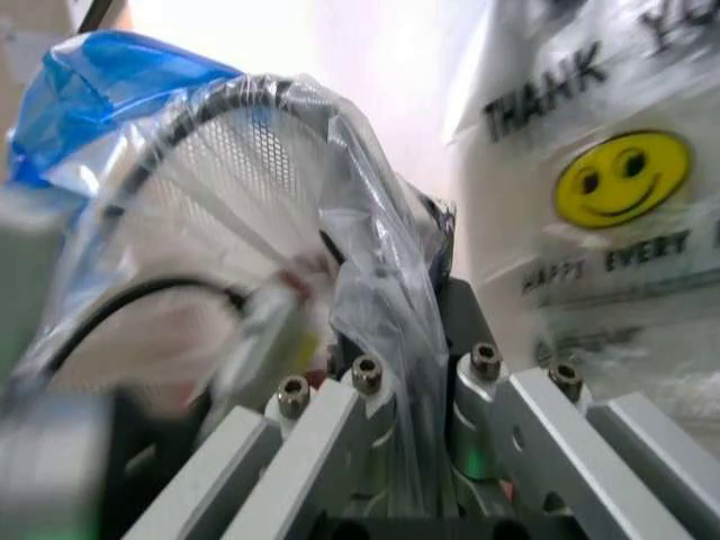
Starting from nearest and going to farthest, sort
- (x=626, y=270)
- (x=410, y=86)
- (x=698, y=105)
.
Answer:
(x=698, y=105) → (x=626, y=270) → (x=410, y=86)

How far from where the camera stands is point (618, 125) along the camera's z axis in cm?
32.4

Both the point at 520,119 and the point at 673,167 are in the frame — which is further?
the point at 520,119

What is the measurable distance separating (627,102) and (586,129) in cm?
3.3

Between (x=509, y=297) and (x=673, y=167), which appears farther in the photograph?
(x=509, y=297)

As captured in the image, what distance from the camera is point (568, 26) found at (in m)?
0.342

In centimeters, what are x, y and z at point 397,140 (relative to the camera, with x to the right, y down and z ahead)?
(5.6, -13.5, 49.8)

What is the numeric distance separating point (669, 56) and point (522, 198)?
0.142m

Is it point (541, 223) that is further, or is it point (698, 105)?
point (541, 223)

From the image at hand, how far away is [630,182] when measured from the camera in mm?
326

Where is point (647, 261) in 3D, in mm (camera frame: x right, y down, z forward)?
(267, -7, 331)

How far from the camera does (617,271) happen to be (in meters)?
0.348

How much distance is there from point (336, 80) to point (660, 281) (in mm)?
425

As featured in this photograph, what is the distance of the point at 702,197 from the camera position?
29.9cm

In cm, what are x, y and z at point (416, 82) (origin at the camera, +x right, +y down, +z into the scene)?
(7.7, -18.2, 46.8)

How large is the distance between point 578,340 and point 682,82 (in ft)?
0.641

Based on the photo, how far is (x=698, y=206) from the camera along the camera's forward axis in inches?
11.89

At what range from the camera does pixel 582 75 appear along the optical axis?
13.30 inches

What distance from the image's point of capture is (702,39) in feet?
0.918

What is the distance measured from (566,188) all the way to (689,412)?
189mm

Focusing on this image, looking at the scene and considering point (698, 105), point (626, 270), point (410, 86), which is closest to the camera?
point (698, 105)

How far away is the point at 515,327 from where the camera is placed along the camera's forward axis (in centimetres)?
40.7

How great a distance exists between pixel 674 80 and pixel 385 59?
30.6 centimetres
